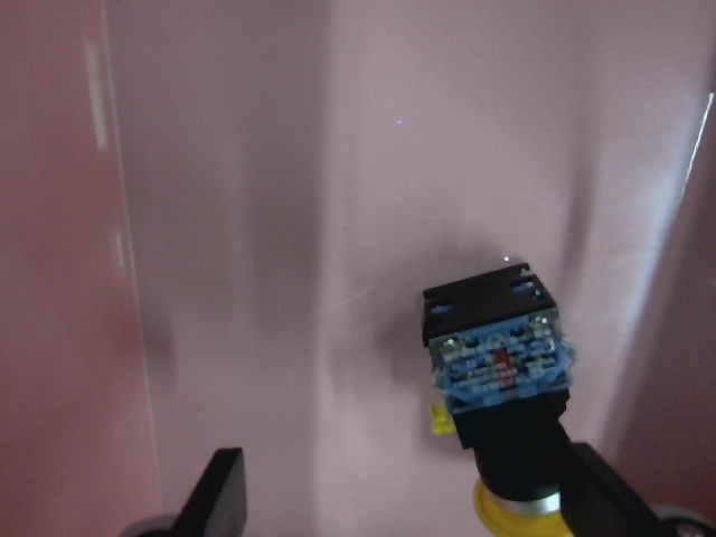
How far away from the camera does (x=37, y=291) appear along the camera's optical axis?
4.70 inches

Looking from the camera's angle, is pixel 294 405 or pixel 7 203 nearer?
pixel 7 203

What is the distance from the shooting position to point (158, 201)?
15.0 cm

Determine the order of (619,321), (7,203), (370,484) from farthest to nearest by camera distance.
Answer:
(370,484) → (619,321) → (7,203)

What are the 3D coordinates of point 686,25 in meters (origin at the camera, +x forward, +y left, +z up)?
(0.129, -0.082, 0.061)

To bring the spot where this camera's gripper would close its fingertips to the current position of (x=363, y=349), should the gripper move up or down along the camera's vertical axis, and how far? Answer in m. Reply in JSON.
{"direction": "up", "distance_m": 0.032}

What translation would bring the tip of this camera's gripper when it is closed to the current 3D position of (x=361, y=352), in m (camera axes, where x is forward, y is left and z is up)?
(0.007, 0.011, 0.031)

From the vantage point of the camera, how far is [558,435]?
0.464ft

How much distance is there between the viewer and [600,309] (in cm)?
15.9

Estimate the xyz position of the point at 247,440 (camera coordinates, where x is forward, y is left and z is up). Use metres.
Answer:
(0.183, 0.039, -0.060)

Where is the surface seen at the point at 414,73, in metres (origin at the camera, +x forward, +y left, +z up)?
(0.135, -0.014, 0.051)

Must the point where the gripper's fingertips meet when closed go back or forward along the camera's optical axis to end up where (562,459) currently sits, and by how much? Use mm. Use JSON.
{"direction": "back", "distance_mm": 19}

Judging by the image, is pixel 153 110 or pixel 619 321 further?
pixel 619 321

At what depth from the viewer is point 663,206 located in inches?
5.75

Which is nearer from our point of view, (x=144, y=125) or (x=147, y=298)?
(x=144, y=125)

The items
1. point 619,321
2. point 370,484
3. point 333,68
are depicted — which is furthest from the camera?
point 370,484

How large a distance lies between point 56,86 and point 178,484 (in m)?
0.142

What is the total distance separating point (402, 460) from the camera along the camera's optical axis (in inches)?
7.24

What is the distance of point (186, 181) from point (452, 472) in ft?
0.436

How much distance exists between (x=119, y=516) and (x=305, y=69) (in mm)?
149

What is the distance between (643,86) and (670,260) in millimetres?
51

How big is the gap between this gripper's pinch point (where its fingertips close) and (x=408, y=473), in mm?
30

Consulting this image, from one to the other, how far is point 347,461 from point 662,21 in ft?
0.534

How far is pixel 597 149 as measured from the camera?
0.462 ft

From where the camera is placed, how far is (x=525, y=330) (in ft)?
0.431

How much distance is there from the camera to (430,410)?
0.175m

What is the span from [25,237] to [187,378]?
2.96 inches
